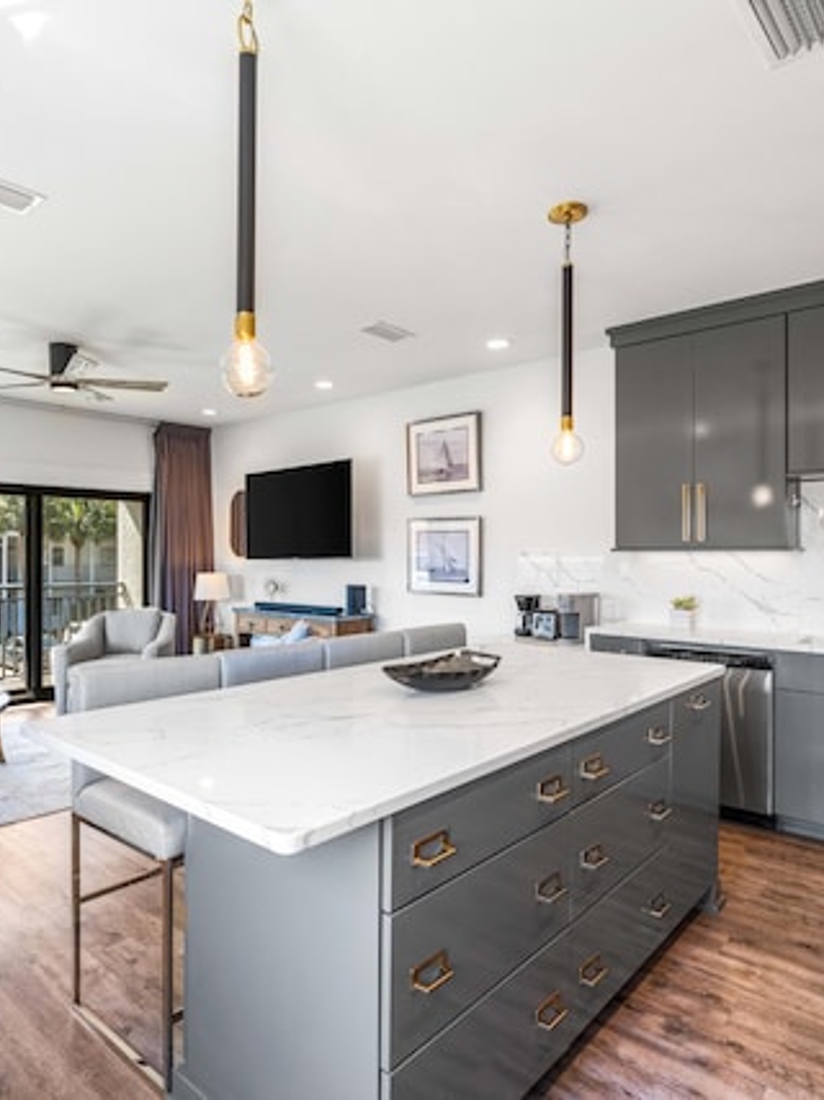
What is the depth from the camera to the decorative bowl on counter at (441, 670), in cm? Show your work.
Edges: (384, 674), (500, 658)
Real span across the view ~ 36.5 cm
Span in the image = sqrt((500 - 384)**2 + (674 - 658)**2) = 117 px
Focal length ~ 730 px
Depth = focal length * real span / span in the image = 730 * 36.5 / 117 = 227.7 cm
